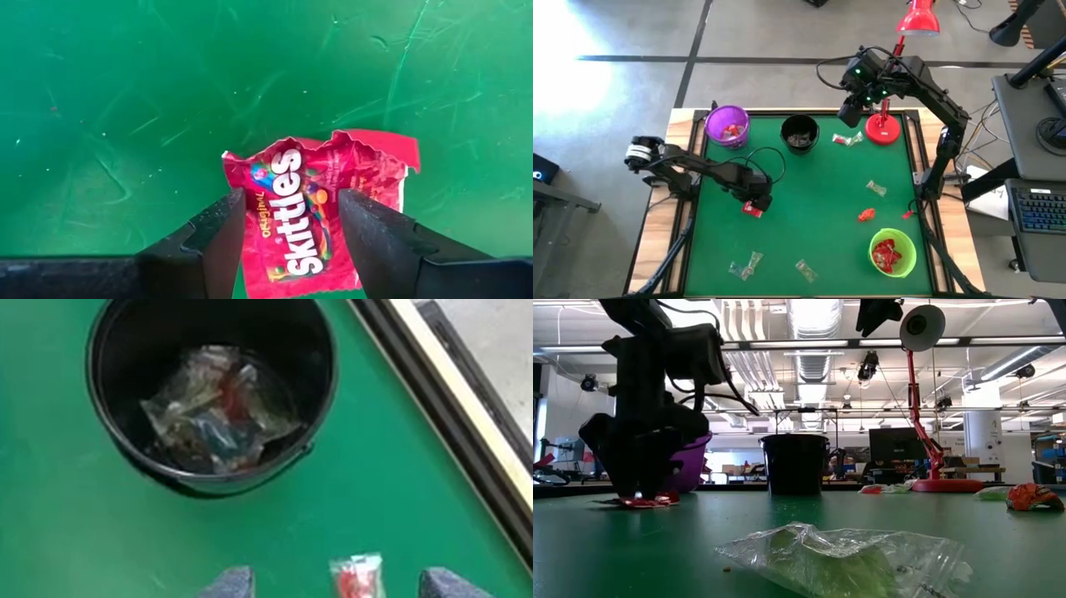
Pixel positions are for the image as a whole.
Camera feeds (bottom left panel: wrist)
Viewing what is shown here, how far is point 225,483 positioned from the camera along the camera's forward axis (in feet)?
1.125

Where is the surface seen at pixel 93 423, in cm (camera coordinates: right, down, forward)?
(-13.2, -1.9, 46.8)

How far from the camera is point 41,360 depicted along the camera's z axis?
1.578 feet

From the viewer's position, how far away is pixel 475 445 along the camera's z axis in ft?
1.494

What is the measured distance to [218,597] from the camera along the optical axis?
9.0 cm

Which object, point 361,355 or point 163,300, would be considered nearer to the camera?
point 163,300

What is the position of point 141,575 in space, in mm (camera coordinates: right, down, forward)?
(-92, 93, 437)

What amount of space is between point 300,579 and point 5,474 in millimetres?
234

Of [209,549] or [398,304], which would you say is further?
[398,304]

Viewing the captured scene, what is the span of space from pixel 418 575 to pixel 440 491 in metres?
0.067

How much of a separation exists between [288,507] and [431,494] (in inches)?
4.34

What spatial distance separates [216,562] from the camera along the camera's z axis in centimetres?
43.9

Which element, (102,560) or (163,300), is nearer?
(163,300)

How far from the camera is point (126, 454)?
363 millimetres

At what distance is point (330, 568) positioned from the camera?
43.8 cm

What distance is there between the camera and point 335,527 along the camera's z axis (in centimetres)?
44.7

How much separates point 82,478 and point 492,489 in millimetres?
308
